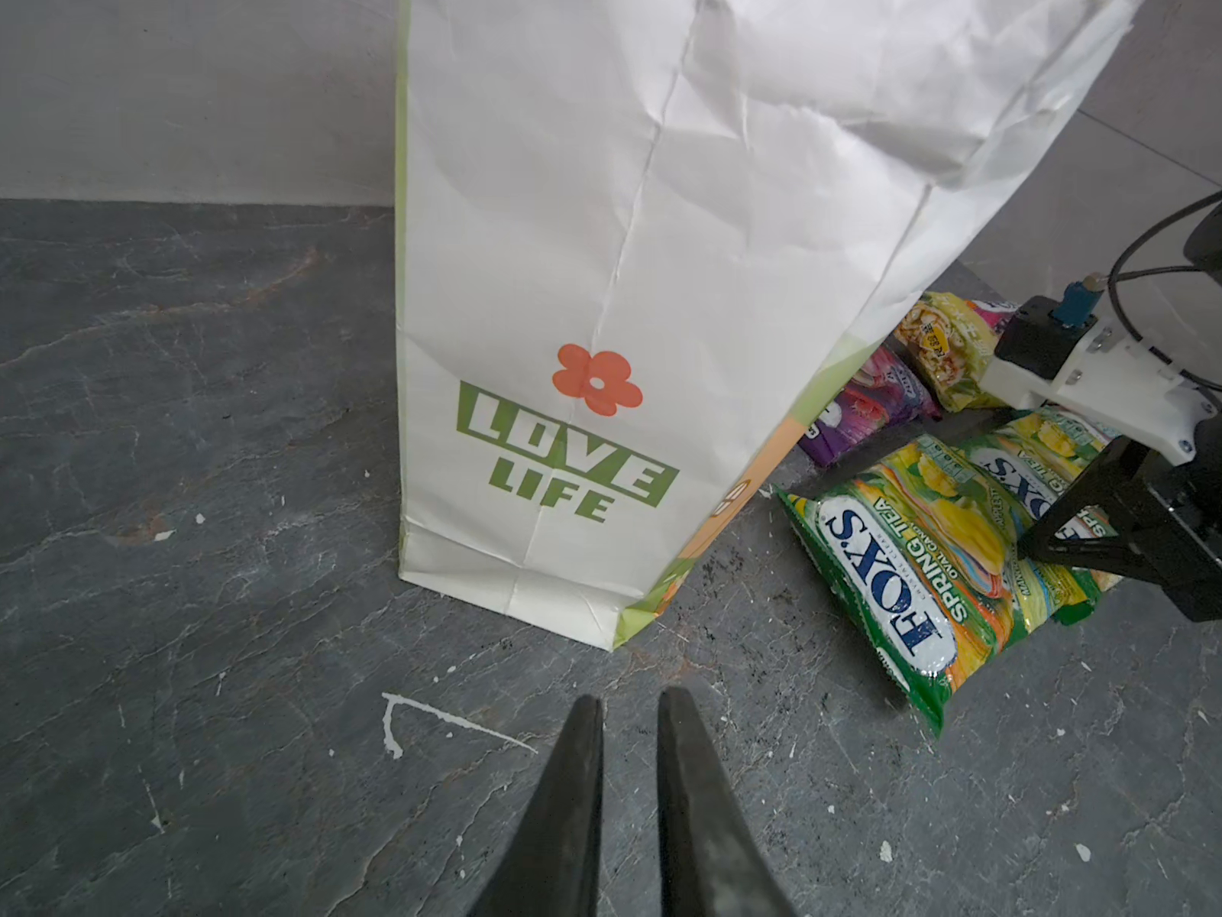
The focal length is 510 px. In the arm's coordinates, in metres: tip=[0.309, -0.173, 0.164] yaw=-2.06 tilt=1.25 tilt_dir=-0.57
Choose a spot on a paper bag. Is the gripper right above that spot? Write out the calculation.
Paper bag: pixel (696, 186)
Where the gripper would land: (541, 860)
Error right in the image ≈ -0.001 m
Error up in the image ≈ 0.073 m
Image right, in the arm's axes = (cos(yaw), sin(yaw)) = (cos(-2.06), sin(-2.06)) = (-0.470, -0.883)
Image up, in the arm's axes = (-sin(yaw), cos(yaw)) = (0.883, -0.470)
Move = error right * image right + error up * image up = -0.001 * (-0.470, -0.883) + 0.073 * (0.883, -0.470) = (0.065, -0.033) m
New position = tip + move = (0.309, -0.173) + (0.065, -0.033) = (0.374, -0.206) m
Distance to move = sqrt(0.065^2 + (-0.033)^2) = 0.073 m
Lined up (within 0.02 m)? 0.073 >= 0.02, so no
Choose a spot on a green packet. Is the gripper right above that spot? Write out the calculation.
Green packet: pixel (910, 536)
Where the gripper would land: (541, 860)
Error right in the image ≈ 0.200 m
Error up in the image ≈ 0.142 m
Image right, in the arm's axes = (cos(yaw), sin(yaw)) = (cos(-2.06), sin(-2.06)) = (-0.470, -0.883)
Image up, in the arm's axes = (-sin(yaw), cos(yaw)) = (0.883, -0.470)
Move = error right * image right + error up * image up = 0.200 * (-0.470, -0.883) + 0.142 * (0.883, -0.470) = (0.031, -0.243) m
New position = tip + move = (0.309, -0.173) + (0.031, -0.243) = (0.340, -0.416) m
Distance to move = sqrt(0.031^2 + (-0.243)^2) = 0.245 m
Lined up (within 0.02 m)? 0.245 >= 0.02, so no
